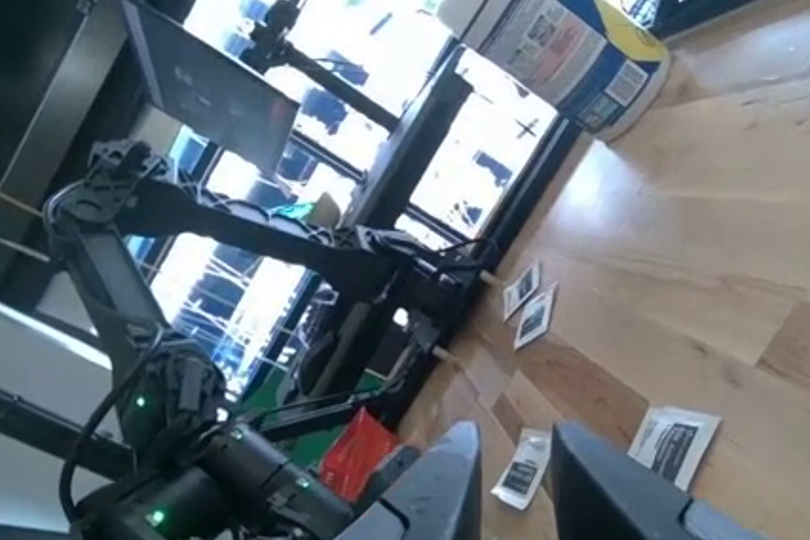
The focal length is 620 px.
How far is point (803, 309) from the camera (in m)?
0.29
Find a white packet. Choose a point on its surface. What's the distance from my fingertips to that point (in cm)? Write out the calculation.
Where the fingertips would meet: pixel (525, 447), depth ~ 10.9 cm
White packet: pixel (518, 482), depth ~ 43.3 cm
Forward = object depth - fingertip depth = 43.3 - 10.9 = 32.4 cm
Right of the fingertips ~ 2.7 cm
Down from the fingertips ~ 8.0 cm
Distance = sqrt(forward**2 + right**2 + down**2) = sqrt(32.4**2 + 2.7**2 + 8.0**2) = 33.5 cm
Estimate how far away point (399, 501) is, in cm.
7.6
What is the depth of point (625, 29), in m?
0.55
